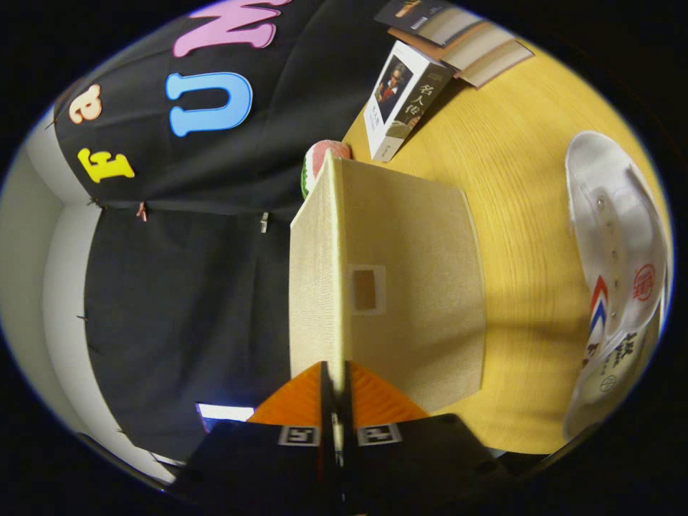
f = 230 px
Q1. Next, the distance between the portrait cover at (403,97) and the spot at (140,273). (in millimeters) Answer in JSON.
A1. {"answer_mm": 1429}

Q2. By what amount is the spot at (154,212) deeper than the spot at (230,112) in millimeters? Answer in JSON.
A2. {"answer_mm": 439}

Q3. Which has the larger distance to the camera, the portrait cover at (403,97) or the spot at (357,190)? Answer in JSON.
A3. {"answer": "portrait cover at (403,97)"}

Q4. If you measured from the camera, would the spot at (254,209) or the spot at (312,399) be closer? Answer in JSON.
A4. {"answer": "spot at (312,399)"}

